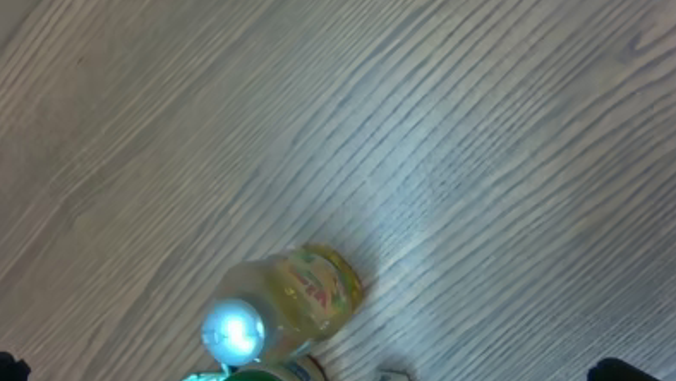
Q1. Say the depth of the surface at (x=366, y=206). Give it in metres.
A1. 0.41 metres

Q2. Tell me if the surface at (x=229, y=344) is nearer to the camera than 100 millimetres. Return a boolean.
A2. false

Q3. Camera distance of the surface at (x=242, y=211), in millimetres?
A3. 428 millimetres

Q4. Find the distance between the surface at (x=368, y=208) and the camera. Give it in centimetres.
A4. 41 centimetres

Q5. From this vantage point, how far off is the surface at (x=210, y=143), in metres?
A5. 0.44 metres

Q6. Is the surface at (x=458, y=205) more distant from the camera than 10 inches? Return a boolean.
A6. true

